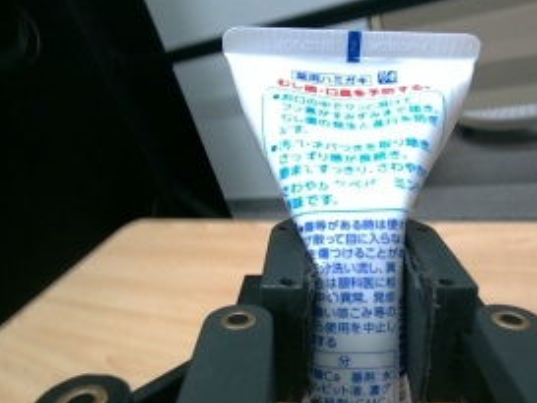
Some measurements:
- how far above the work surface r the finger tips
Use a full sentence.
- To bring its tips level with the work surface, the hand must descend 137 millimetres.
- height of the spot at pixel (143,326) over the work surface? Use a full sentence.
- Measured up from the work surface, the spot at pixel (143,326) is at 0 millimetres.
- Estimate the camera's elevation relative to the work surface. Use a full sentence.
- The lens's height over the work surface is 201 millimetres.
